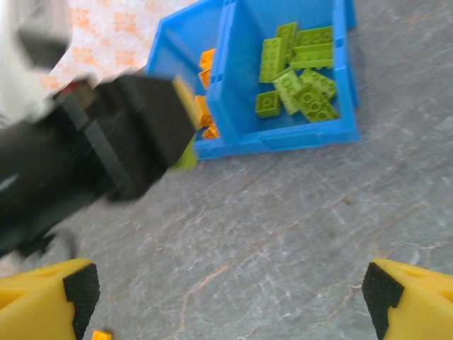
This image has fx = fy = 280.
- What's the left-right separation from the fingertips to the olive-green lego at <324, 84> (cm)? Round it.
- It's 13 cm to the right.
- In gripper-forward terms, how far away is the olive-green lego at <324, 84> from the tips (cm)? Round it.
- About 32 cm along the axis.
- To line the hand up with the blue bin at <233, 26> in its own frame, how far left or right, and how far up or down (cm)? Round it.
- It's 1 cm to the right and 8 cm up.
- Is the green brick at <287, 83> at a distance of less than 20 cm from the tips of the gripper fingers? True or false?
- false
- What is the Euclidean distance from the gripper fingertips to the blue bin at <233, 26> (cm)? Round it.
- Around 36 cm, I'd say.
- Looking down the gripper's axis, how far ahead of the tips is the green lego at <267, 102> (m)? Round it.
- 0.34 m forward.
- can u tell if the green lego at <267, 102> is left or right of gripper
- Hmm, right.
